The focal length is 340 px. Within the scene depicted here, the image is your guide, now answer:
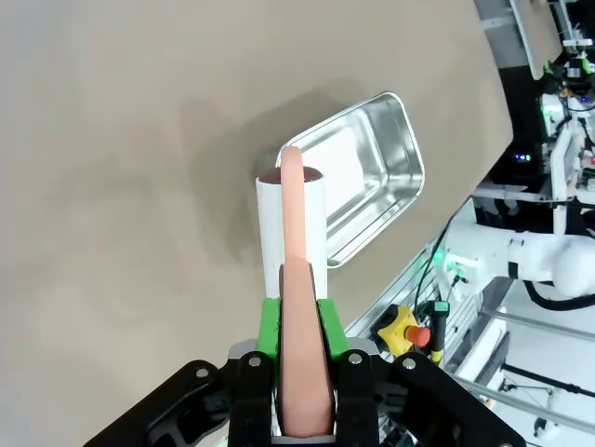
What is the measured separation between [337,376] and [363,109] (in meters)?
0.32

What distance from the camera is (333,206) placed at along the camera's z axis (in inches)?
14.74

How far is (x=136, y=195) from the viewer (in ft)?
0.84

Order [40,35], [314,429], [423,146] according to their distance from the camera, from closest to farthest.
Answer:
1. [314,429]
2. [40,35]
3. [423,146]

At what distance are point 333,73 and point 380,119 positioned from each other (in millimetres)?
76

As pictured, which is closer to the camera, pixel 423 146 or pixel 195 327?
pixel 195 327

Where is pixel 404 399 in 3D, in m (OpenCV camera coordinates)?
(0.037, 0.059, 0.103)

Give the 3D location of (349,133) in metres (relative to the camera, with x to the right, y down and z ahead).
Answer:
(0.060, -0.109, 0.376)

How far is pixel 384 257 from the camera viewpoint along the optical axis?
43.5 centimetres

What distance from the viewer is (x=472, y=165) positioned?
1.821 feet

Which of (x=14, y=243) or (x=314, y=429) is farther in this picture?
(x=14, y=243)

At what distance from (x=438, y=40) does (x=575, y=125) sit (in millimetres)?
2006

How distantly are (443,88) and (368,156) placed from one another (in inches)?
9.01

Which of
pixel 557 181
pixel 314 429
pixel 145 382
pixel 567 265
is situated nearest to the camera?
pixel 314 429

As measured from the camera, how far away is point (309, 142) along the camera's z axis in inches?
13.63

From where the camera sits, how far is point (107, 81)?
0.23m

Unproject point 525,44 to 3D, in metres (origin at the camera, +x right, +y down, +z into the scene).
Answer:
(1.030, -0.829, 1.107)

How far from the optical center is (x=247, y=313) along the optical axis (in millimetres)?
330

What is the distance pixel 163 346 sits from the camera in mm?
283

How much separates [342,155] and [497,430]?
33.4cm

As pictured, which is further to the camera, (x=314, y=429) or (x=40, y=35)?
(x=40, y=35)

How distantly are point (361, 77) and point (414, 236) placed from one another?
231mm

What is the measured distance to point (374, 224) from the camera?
35.1 centimetres
